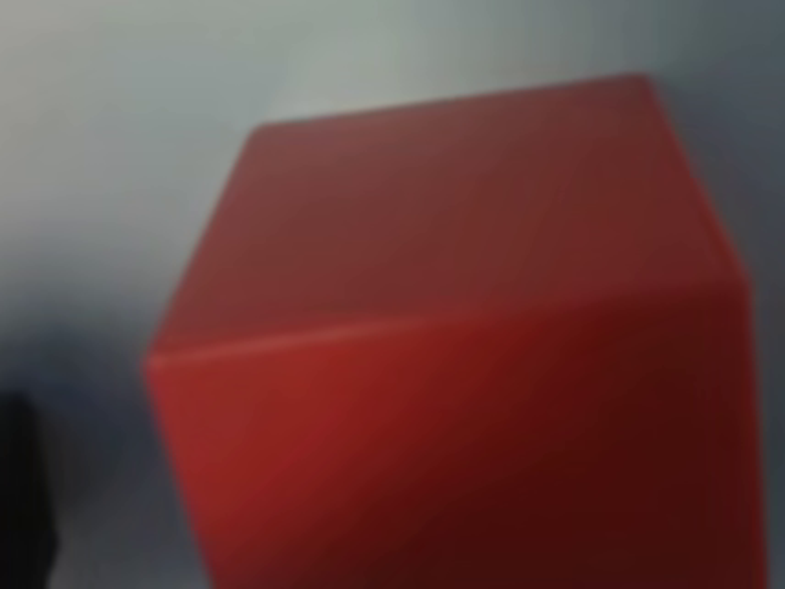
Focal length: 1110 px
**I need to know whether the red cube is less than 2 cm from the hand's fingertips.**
No.

